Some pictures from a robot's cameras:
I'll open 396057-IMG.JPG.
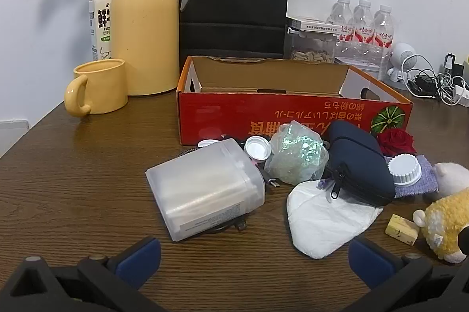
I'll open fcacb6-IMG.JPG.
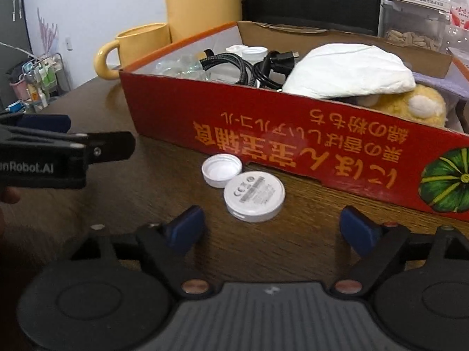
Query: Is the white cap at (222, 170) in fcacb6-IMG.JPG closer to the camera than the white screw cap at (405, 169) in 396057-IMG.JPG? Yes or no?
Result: Yes
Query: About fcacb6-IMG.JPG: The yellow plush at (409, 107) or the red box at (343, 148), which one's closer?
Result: The red box
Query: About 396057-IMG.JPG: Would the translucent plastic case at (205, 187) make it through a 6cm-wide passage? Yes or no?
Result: No
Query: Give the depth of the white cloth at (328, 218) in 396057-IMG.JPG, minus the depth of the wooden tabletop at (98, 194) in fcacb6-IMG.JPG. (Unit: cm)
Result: 7cm
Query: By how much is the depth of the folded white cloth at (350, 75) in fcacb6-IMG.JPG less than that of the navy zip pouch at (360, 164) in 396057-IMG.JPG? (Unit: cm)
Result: 8cm
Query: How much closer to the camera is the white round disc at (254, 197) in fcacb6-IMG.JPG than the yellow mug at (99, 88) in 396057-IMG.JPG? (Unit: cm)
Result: 25cm
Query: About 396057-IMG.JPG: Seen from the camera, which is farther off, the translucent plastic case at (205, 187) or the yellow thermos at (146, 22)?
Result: The yellow thermos
